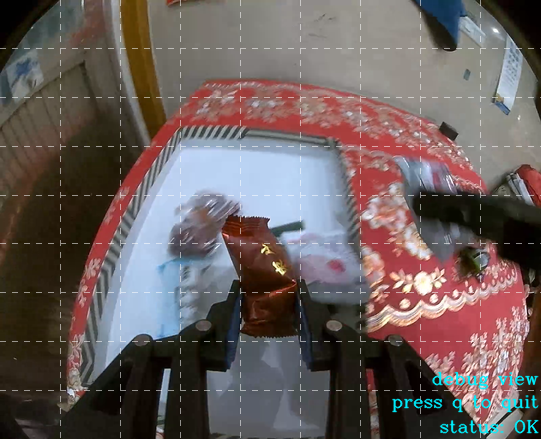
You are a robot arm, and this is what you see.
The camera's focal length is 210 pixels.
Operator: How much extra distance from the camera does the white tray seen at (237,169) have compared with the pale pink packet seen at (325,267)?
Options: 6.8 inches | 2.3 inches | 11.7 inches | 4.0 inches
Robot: 4.0 inches
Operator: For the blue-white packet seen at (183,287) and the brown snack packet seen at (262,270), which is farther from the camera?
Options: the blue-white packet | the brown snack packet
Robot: the blue-white packet
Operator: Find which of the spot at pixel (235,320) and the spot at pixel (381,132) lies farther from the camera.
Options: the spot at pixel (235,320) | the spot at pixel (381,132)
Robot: the spot at pixel (381,132)
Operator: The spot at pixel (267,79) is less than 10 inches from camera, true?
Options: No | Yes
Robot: No
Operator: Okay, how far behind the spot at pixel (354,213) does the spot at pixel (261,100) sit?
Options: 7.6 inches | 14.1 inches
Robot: 7.6 inches
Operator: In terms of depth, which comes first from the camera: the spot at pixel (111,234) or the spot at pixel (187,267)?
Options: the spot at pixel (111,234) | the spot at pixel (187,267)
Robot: the spot at pixel (187,267)
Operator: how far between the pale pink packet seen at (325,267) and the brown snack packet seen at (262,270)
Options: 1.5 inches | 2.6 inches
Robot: 2.6 inches
